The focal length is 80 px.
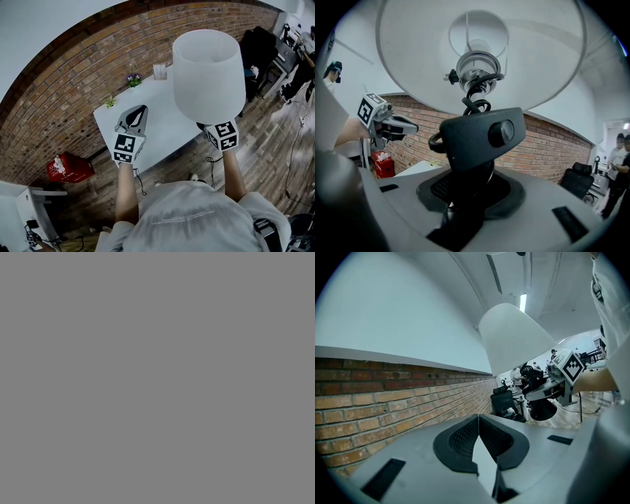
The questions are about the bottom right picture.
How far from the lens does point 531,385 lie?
0.712ft

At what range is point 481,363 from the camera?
1.486m

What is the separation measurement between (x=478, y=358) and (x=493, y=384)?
1.477 meters

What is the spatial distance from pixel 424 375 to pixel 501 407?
1565 millimetres

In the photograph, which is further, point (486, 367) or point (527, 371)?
point (486, 367)

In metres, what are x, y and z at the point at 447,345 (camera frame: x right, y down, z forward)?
(-0.228, -0.303, 0.677)

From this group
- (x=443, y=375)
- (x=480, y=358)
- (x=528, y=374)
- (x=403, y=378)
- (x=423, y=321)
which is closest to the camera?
(x=528, y=374)

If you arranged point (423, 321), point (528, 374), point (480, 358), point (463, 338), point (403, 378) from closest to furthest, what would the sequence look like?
1. point (528, 374)
2. point (403, 378)
3. point (423, 321)
4. point (463, 338)
5. point (480, 358)

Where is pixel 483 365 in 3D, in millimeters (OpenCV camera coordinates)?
(230, -253, 1597)

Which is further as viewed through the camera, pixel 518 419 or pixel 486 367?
pixel 486 367

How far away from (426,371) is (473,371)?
70.9 cm

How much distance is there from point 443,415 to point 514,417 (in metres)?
1.223

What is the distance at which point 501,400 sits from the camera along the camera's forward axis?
5.365 feet

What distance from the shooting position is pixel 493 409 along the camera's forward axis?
5.356ft

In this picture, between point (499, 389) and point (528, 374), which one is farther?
point (499, 389)

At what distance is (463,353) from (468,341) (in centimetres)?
40.7

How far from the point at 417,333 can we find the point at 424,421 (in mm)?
570

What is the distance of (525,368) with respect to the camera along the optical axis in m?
0.227

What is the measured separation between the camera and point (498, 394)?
5.738 feet

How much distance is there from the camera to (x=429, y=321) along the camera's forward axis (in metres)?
0.503

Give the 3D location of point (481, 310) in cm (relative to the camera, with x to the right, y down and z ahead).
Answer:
(24.6, -186.2, 174.1)

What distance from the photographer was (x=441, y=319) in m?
0.662

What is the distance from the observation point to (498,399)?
1.677 metres
